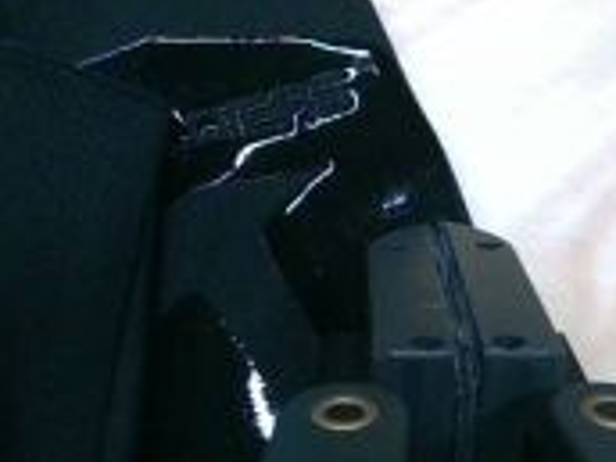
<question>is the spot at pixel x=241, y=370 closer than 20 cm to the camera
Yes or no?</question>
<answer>yes</answer>
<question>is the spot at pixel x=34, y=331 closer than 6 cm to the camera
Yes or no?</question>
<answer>no</answer>
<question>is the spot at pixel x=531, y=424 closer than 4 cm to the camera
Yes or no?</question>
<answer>no</answer>
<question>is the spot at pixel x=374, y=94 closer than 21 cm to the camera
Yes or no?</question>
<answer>yes</answer>
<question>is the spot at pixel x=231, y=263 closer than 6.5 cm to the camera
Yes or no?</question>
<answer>no</answer>
